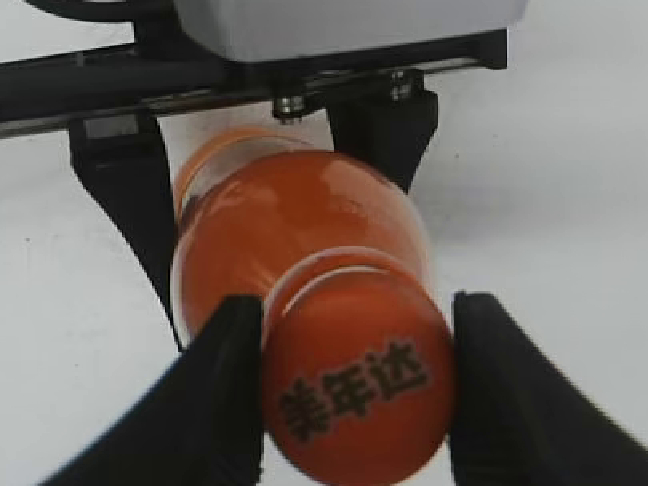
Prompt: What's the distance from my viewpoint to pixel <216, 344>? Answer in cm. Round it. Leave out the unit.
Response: 10

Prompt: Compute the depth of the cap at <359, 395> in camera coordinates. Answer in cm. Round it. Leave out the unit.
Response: 10

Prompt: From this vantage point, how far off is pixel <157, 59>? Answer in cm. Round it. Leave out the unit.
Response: 20

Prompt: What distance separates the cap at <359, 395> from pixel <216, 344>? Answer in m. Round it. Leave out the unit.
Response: 0.02

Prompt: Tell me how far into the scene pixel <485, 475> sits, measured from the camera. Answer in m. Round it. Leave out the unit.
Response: 0.10

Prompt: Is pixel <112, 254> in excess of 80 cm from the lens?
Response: no

